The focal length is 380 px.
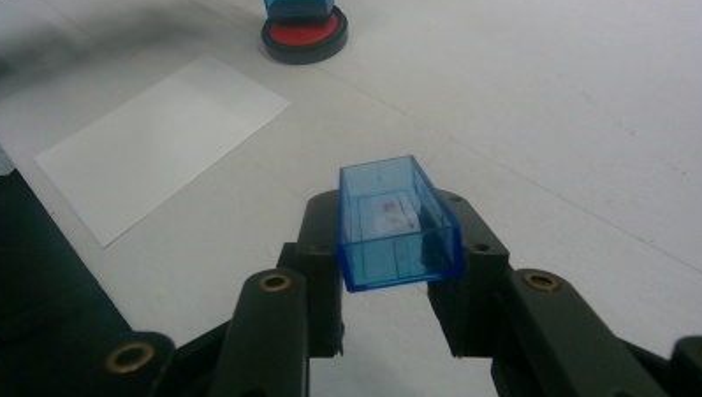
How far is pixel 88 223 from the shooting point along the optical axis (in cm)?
22.6

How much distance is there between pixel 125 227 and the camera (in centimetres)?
22.2

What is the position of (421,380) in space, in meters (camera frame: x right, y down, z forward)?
(0.030, 0.079, 0.164)

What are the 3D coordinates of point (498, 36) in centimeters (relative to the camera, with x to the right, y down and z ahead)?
(11.5, -12.6, 29.6)

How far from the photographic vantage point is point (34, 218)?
0.235m

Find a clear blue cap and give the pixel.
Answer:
[398,222]

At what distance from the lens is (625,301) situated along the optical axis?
0.176m

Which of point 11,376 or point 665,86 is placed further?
point 665,86

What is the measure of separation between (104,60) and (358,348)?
316 millimetres

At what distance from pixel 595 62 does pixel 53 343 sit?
375 mm

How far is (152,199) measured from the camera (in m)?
0.233

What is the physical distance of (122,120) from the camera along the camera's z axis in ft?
0.904

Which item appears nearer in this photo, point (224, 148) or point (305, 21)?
point (224, 148)

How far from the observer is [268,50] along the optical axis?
298 millimetres

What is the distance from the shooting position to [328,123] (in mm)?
256

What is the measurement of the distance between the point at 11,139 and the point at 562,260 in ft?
1.205

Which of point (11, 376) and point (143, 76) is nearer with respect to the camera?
point (11, 376)

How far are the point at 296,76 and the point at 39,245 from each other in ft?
0.647
